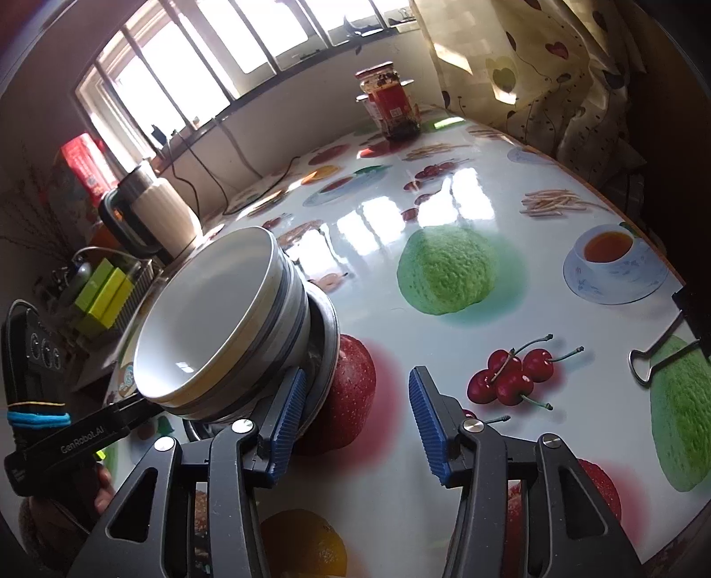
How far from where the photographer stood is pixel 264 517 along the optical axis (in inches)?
4.73

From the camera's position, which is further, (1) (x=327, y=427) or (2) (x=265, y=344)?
(1) (x=327, y=427)

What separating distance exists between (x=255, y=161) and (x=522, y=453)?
76.4 centimetres

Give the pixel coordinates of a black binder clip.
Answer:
(667, 351)

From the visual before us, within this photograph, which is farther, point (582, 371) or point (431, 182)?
point (431, 182)

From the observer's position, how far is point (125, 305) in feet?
1.58

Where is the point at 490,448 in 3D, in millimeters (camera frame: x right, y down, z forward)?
(39, 42, 63)

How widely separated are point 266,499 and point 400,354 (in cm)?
12.4

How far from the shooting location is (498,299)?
14.9cm

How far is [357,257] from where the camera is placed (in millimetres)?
232

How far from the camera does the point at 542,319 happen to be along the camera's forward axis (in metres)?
0.13

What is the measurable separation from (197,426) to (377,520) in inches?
4.49

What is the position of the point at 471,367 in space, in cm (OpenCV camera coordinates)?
(6.1, 3.5, 13.3)

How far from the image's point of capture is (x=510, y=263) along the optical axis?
0.16 metres

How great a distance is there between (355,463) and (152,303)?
1.715 feet

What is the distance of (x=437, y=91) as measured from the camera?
49.1 cm

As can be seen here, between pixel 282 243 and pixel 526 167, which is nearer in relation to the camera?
pixel 526 167

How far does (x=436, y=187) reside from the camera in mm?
251
